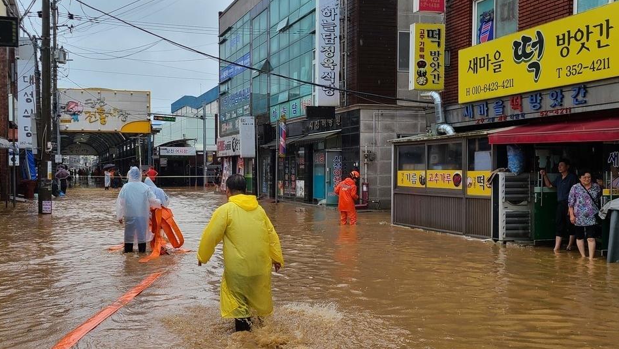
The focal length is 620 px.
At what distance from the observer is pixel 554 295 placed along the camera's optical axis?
8000 millimetres

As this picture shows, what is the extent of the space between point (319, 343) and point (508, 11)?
37.8 feet

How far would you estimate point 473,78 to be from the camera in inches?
589

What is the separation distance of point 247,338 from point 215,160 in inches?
1957

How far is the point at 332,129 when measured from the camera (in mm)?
25208

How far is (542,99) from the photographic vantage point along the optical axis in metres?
13.0

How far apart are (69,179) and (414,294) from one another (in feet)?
196

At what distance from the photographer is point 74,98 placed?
48.9 meters

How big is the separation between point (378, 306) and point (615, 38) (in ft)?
22.6

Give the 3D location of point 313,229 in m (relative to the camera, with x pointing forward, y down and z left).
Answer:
(16.79, 1.47, -0.10)

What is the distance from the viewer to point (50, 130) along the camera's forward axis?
957 inches

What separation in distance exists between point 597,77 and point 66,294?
379 inches

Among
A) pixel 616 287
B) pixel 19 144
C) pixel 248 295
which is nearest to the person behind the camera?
pixel 248 295

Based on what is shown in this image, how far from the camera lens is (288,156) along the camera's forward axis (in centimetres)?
3098

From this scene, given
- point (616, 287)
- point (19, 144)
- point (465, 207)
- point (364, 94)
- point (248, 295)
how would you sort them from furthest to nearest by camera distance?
point (19, 144) → point (364, 94) → point (465, 207) → point (616, 287) → point (248, 295)

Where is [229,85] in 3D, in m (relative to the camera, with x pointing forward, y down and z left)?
(41.47, -5.91, 5.37)

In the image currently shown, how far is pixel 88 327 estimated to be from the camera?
626cm

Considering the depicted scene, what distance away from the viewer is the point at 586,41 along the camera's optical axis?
461 inches

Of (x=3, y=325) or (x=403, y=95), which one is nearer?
(x=3, y=325)

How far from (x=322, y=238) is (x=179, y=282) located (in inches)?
239

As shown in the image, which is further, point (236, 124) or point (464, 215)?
point (236, 124)

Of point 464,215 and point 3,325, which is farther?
point 464,215

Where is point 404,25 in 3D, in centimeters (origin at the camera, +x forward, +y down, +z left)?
(2417, -566, -359)
